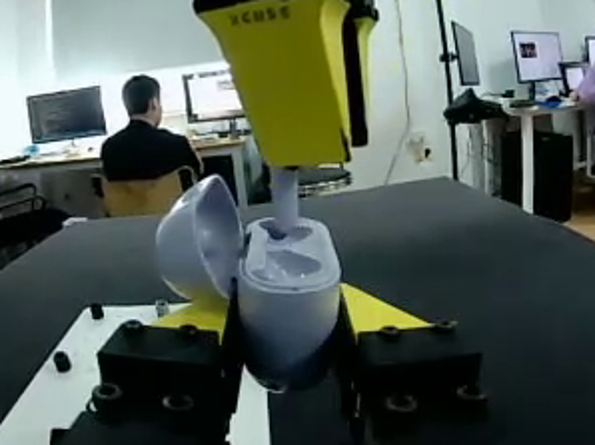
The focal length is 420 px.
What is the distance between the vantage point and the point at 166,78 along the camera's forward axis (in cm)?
267.8

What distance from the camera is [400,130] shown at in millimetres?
2922

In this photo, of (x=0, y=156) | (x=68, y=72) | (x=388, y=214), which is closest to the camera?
(x=388, y=214)

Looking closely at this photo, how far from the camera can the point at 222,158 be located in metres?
2.262

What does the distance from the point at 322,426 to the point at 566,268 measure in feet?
0.834

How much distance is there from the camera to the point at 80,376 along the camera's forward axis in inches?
9.77

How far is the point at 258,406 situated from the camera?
226 millimetres

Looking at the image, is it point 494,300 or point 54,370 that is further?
point 494,300

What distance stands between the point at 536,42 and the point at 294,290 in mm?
3035

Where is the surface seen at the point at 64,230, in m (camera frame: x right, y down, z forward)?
(-0.382, 0.030, 0.624)

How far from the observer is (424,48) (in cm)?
277.8

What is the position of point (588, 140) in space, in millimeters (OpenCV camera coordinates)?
(2315, -515, 2727)

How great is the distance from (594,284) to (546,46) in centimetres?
285.4

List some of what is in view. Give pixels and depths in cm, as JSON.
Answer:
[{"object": "pale earbud", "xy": [284, 194], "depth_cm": 10.9}, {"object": "case", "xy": [288, 284], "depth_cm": 9.6}]

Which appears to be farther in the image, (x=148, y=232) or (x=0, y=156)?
(x=0, y=156)

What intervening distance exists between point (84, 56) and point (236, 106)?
1.220 metres

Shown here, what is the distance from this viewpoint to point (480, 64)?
2691 millimetres

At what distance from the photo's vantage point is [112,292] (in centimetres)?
38.8
